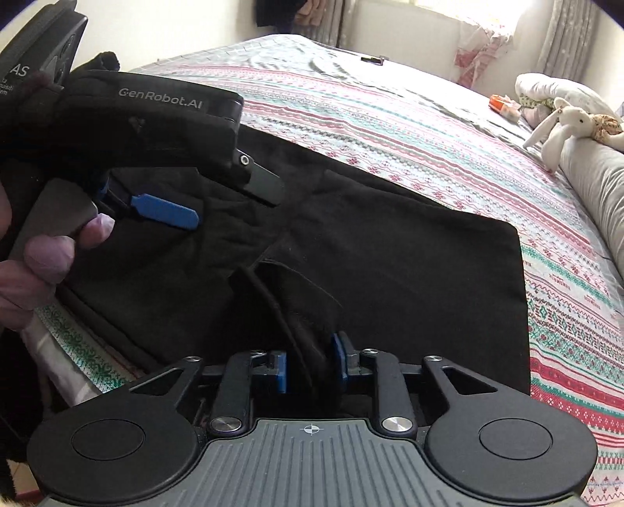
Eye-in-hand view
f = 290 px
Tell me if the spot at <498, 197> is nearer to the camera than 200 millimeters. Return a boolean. false
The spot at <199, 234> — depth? 205 millimeters
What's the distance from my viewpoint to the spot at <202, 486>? 38 millimeters
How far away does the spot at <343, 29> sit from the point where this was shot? 1906 millimeters
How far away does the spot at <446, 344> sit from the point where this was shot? 174 millimeters
